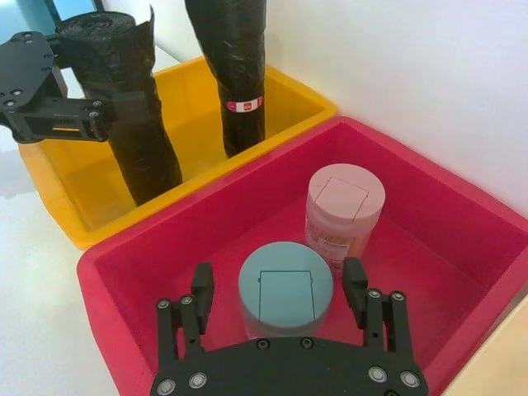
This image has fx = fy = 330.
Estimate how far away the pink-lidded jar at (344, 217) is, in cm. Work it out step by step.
Real size ≈ 4.6 cm
Edges: (306, 199), (371, 230)
Size in the image = √((371 - 306)² + (230 - 199)²) = 72 px
Depth = focal length · real size / size in the image = 330 · 4.6 / 72 = 21.1 cm
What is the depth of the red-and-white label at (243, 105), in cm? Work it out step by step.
Real size ≈ 3.2 cm
Edges: (227, 108), (262, 103)
Size in the image = √((262 - 227)² + (108 - 103)²) = 35 px
Depth = focal length · real size / size in the image = 330 · 3.2 / 35 = 30.2 cm
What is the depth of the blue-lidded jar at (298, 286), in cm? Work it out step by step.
Real size ≈ 4.8 cm
Edges: (238, 293), (333, 283)
Size in the image = √((333 - 238)² + (293 - 283)²) = 96 px
Depth = focal length · real size / size in the image = 330 · 4.8 / 96 = 16.5 cm
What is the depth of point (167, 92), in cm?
36.2
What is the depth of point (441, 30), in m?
0.20
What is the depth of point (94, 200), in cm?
32.4
